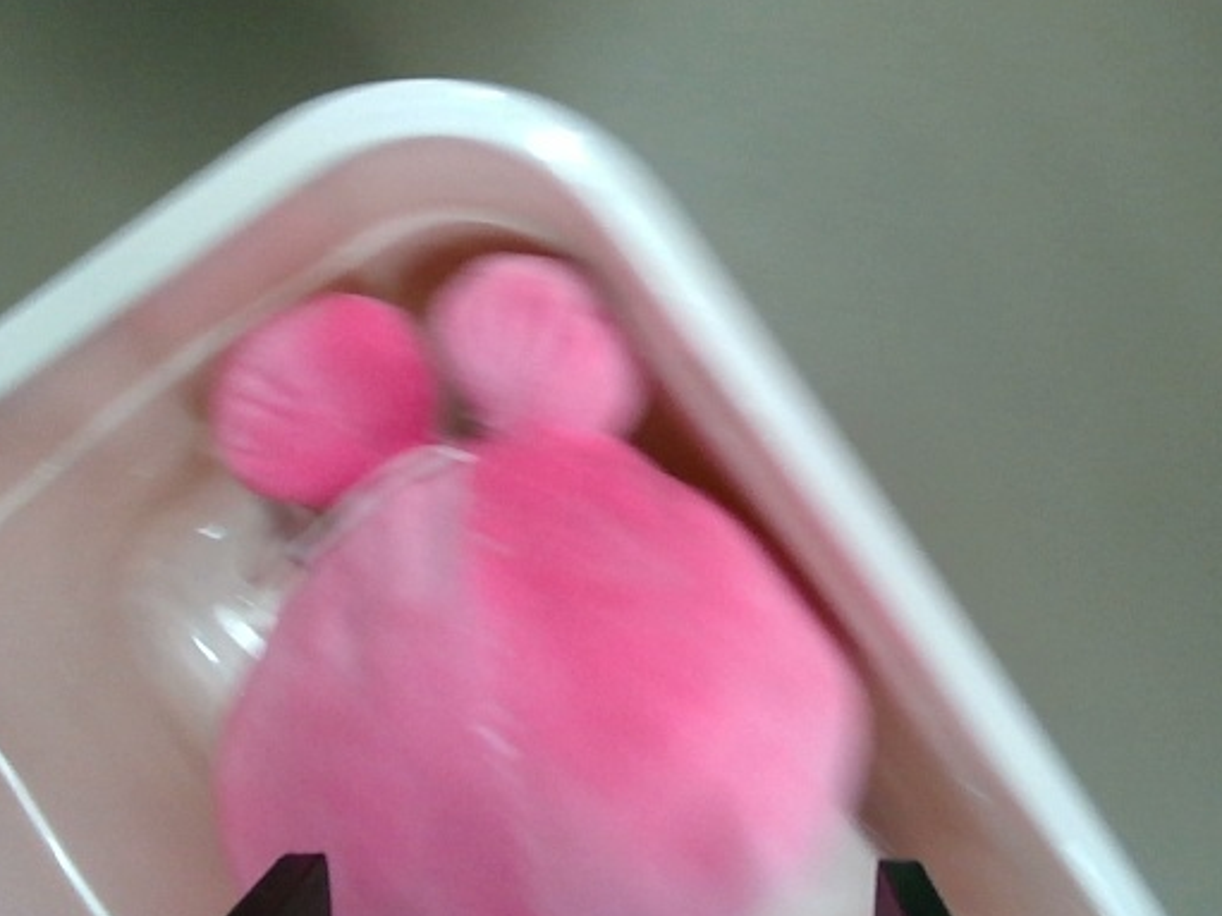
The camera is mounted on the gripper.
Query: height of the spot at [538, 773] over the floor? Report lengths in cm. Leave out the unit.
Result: 15.8
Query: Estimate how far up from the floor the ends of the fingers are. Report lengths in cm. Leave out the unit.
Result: 19.0
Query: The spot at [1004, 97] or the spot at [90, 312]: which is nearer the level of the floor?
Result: spot at [1004, 97]
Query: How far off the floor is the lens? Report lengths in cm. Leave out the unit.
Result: 34.8
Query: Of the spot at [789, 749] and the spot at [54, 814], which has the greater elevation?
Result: spot at [789, 749]
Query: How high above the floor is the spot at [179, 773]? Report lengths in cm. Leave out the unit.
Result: 3.4
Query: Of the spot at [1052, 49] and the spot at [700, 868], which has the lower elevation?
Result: spot at [1052, 49]
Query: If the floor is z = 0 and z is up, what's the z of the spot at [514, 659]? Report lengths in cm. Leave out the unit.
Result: 15.5
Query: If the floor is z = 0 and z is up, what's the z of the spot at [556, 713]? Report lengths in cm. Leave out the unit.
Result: 15.7
